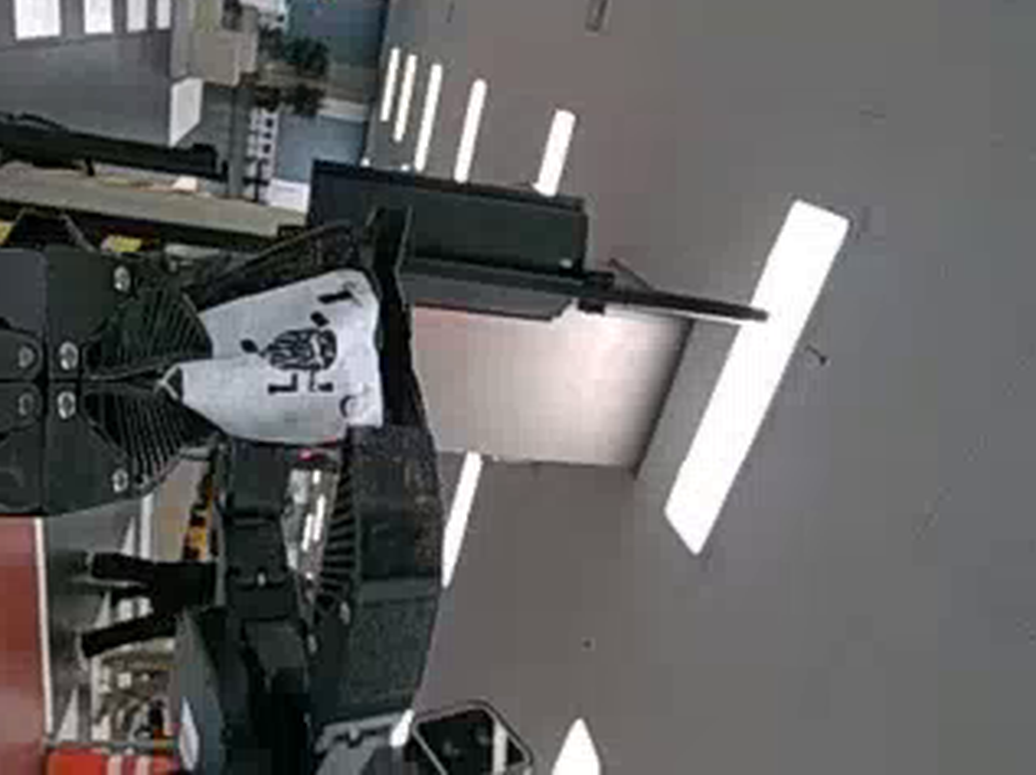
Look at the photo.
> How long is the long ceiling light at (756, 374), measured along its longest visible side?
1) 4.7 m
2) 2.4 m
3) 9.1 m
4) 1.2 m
4)
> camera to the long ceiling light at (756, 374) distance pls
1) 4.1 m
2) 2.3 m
2)
